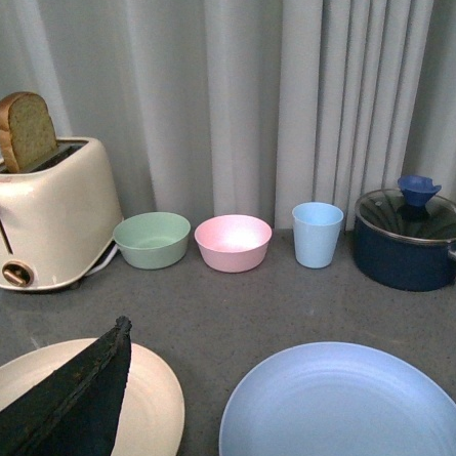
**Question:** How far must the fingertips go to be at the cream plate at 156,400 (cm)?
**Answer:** 33.8cm

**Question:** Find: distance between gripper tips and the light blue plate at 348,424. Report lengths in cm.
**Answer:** 33.1cm

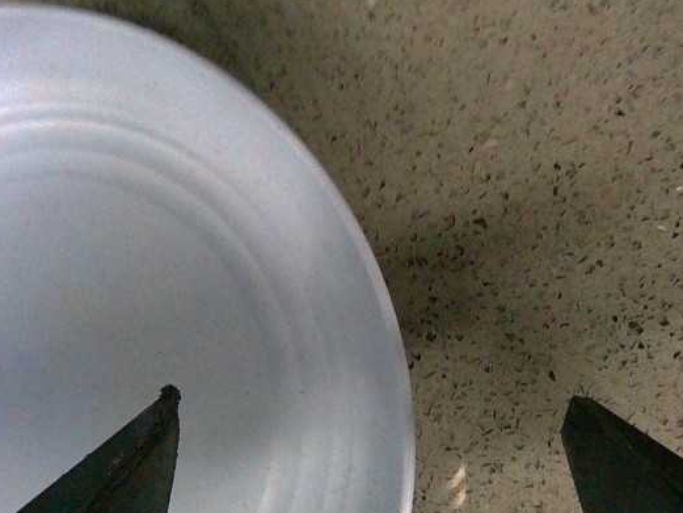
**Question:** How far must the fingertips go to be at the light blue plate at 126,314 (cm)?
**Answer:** 8.5cm

